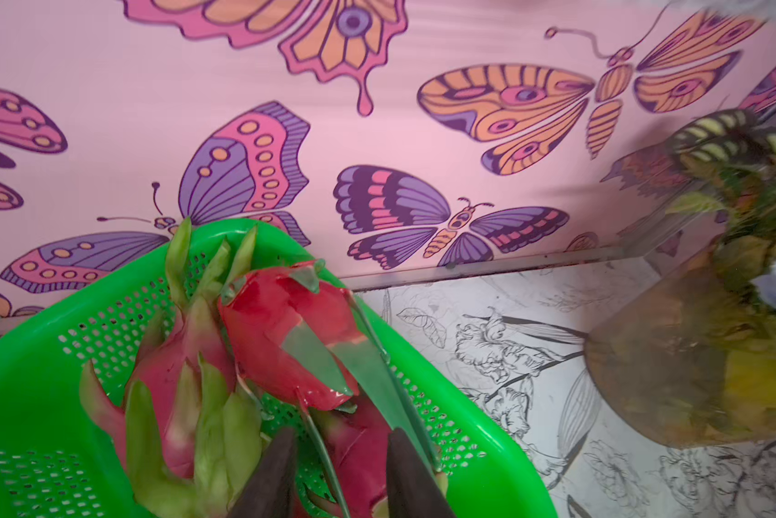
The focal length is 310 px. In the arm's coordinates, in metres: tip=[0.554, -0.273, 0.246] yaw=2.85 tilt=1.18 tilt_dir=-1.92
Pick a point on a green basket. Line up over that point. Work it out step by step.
Green basket: at (38, 491)
Spot straight below the gripper: (302, 511)
Error right in the picture ≈ -0.178 m
Error up in the picture ≈ 0.004 m
Picture right, in the arm's axes = (cos(yaw), sin(yaw)) = (cos(2.85), sin(2.85)) = (-0.958, 0.287)
Picture up, in the arm's axes = (-sin(yaw), cos(yaw)) = (-0.287, -0.958)
Move = error right · picture right + error up · picture up = -0.178 · (-0.958, 0.287) + 0.004 · (-0.287, -0.958) = (0.169, -0.055) m
Target = tip + move = (0.554, -0.273) + (0.169, -0.055) = (0.723, -0.328) m
Length of the move = √(0.169² + (-0.055)²) = 0.178 m
Lined up to begin with (within 0.02 m)? 0.178 ≥ 0.02, so no
